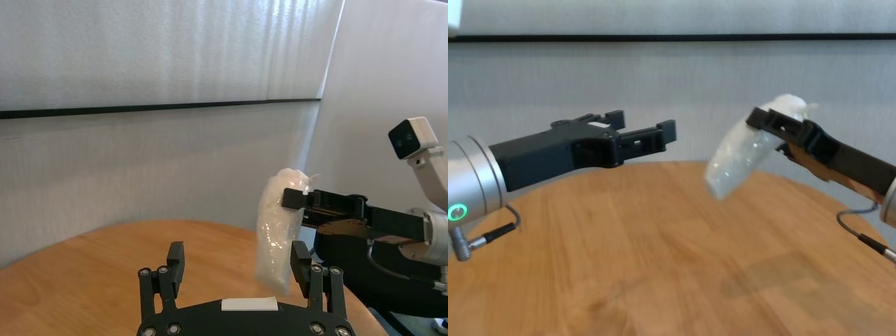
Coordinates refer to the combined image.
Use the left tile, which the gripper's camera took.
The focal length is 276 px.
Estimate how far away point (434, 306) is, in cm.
84.8
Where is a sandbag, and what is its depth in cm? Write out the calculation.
Pixel: (279, 234)
Endpoints: (257, 226), (298, 233)
Apparent size = √((298 - 257)² + (233 - 226)²) = 42 px
True size ≈ 4.1 cm
Depth = focal length × true size / apparent size = 276 × 4.1 / 42 = 26.9 cm
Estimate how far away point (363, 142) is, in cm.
116.5
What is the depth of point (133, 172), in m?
0.598
